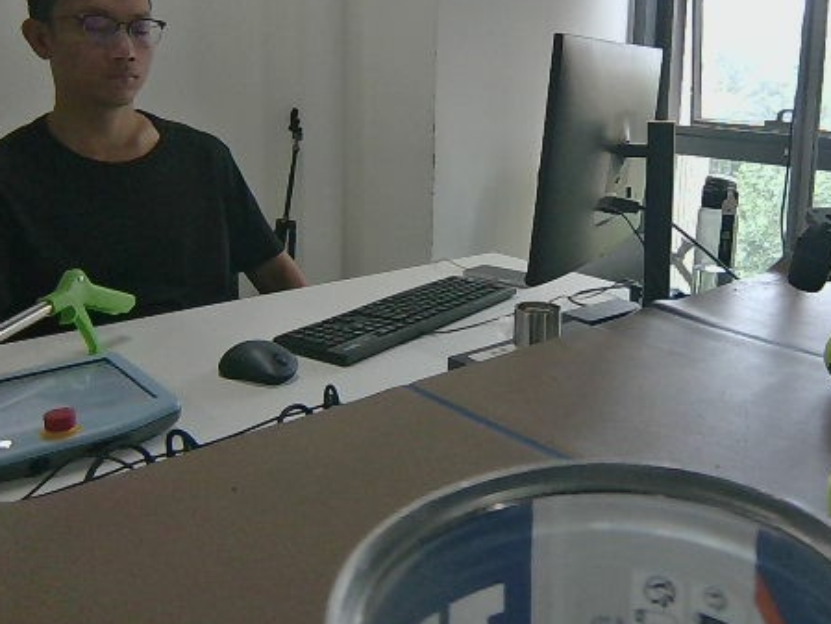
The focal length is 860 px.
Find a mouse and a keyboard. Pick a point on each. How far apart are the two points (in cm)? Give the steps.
Mouse: at (252, 360), depth ≈ 109.9 cm
Keyboard: at (363, 332), depth ≈ 124.9 cm
Difference across the image ≈ 11.1 cm
Depth difference = 124.9 − 109.9 = 15.0 cm
Total distance = √(difference across the image² + depth difference²) = √(11.1² + 15.0²) = 18.7 cm
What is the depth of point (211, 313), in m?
1.364
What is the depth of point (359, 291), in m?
1.522
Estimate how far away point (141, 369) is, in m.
1.033
